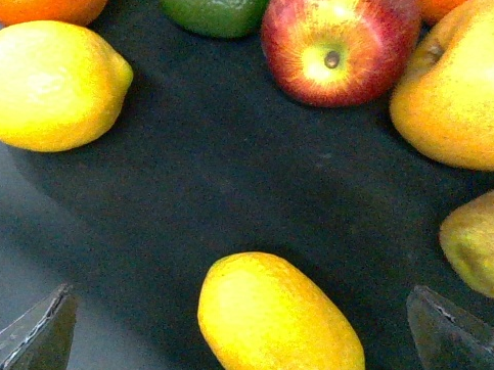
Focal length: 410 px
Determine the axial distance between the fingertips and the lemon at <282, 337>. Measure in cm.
3.4 centimetres.

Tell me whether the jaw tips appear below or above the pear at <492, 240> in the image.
Below.

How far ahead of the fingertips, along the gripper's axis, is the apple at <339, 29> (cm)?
13.5 centimetres.

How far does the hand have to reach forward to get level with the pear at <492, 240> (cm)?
7.4 centimetres.

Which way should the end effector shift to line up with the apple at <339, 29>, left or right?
Right.

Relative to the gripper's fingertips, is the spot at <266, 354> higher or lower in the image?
Lower.

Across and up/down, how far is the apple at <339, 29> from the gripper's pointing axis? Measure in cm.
5.5 centimetres right and 4.8 centimetres up.

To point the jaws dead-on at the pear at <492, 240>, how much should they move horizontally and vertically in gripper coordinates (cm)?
12.0 centimetres right and 3.3 centimetres down.

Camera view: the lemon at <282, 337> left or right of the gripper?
Right.

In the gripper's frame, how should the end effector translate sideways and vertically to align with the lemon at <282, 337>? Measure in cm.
2.1 centimetres right and 5.0 centimetres down.

